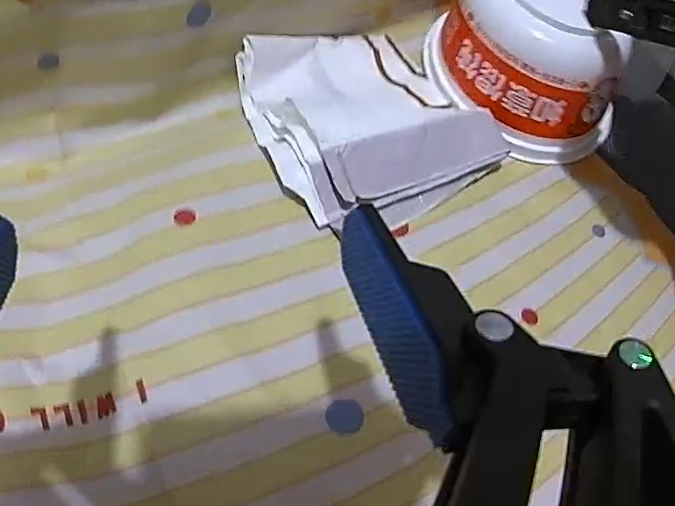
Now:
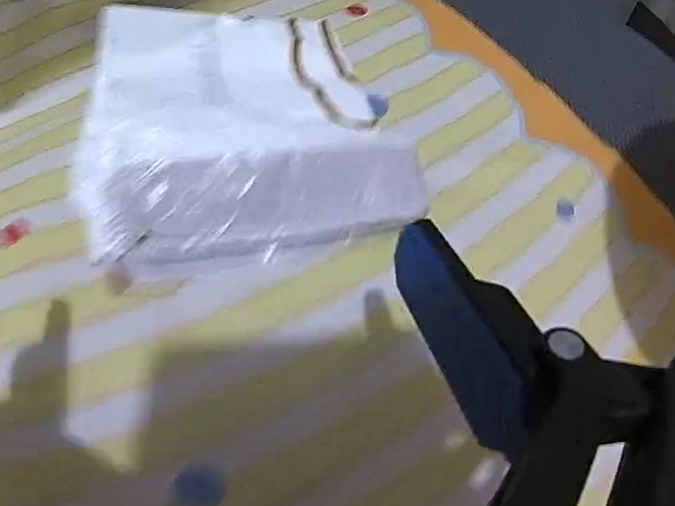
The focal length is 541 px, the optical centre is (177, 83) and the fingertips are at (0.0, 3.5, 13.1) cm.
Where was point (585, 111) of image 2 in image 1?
[615, 163]
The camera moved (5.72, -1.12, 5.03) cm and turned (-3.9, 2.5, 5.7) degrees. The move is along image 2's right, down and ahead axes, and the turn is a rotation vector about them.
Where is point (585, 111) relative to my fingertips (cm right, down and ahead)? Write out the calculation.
Same point in image 1: (615, 163)
Lens distortion: too large to triangulate
Depth by eye ≈ 20.9 cm
Right of the camera ≈ 20.0 cm
Down from the camera ≈ 1.4 cm
From the fingertips = (right, down, depth) - fingertips = (20.0, 1.4, 20.9) - (0.0, 3.5, 13.1) = (20.0, -2.1, 7.8) cm
If I closed now, would that point be between the fingertips? no
